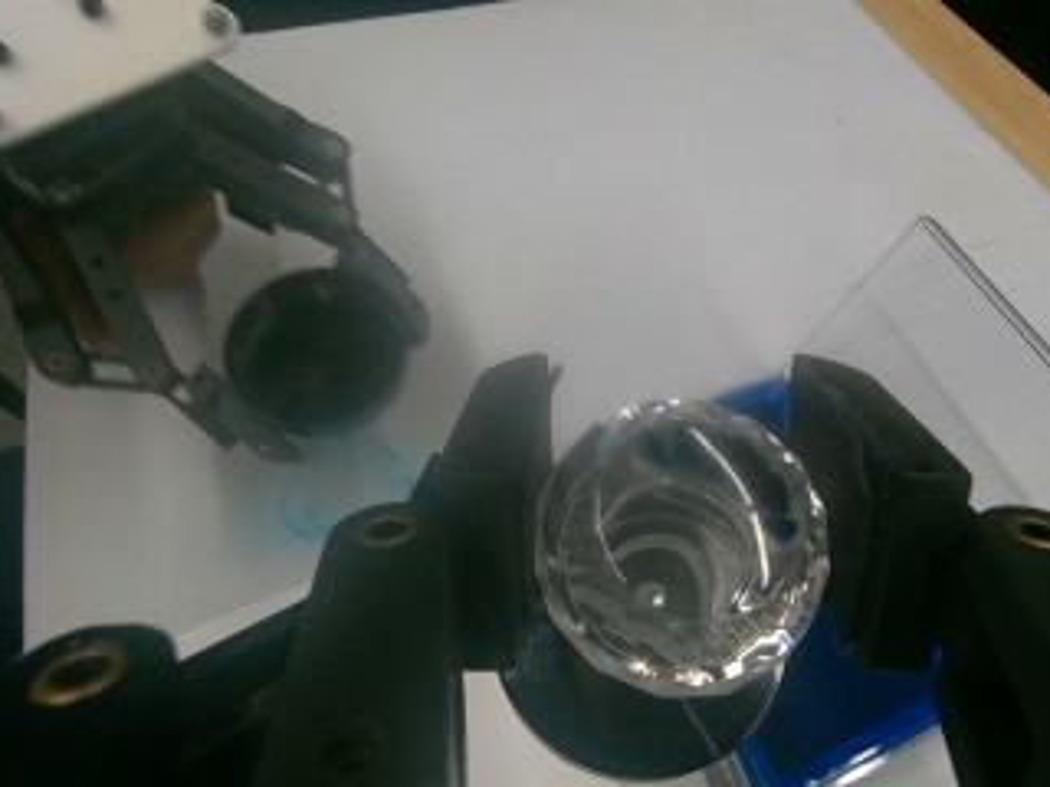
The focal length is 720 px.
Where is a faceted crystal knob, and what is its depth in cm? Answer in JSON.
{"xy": [684, 516], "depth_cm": 8.6}
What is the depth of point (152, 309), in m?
0.298
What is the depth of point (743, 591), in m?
0.082
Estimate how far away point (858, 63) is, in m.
0.445
